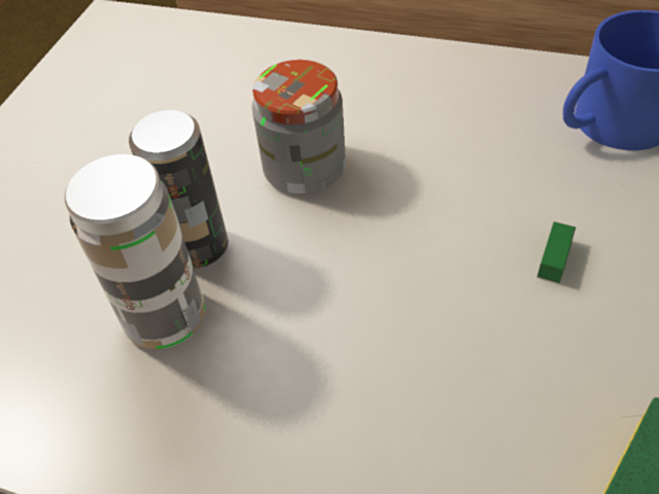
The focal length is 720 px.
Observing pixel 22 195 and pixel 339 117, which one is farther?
pixel 22 195

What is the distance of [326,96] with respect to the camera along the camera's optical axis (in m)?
0.591

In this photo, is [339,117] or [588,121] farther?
[588,121]

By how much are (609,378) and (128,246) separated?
34.8 centimetres

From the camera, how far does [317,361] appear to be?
54.4 centimetres

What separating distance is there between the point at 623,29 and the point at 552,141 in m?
0.117

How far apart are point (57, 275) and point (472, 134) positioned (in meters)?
0.402

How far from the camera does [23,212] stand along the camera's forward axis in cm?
66.3

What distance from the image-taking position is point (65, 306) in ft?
1.939

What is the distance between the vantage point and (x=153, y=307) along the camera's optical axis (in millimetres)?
512

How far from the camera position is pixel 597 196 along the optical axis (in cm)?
63.5

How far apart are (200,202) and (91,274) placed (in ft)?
0.440

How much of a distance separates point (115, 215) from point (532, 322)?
1.044 ft

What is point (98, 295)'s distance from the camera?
596 millimetres

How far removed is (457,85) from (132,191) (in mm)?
405

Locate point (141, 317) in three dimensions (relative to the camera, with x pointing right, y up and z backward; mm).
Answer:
(-137, -51, -519)

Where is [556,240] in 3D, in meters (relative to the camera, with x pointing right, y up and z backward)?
(0.181, 0.005, -0.582)

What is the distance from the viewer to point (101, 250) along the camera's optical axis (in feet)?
1.512

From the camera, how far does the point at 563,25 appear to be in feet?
3.144

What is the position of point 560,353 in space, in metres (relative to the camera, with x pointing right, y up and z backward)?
(0.170, -0.078, -0.538)
